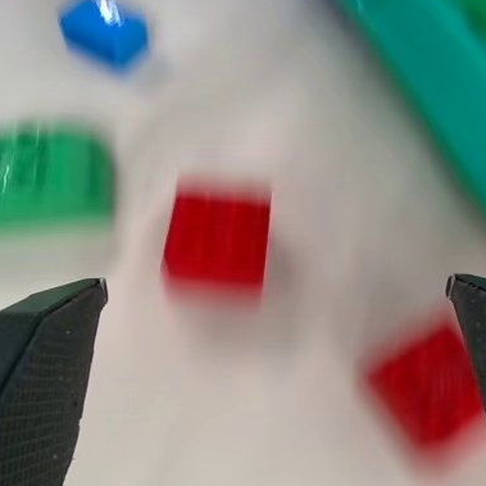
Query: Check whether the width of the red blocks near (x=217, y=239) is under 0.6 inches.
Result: Nope.
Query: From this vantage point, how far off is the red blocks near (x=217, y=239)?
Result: It's 16.2 centimetres away.
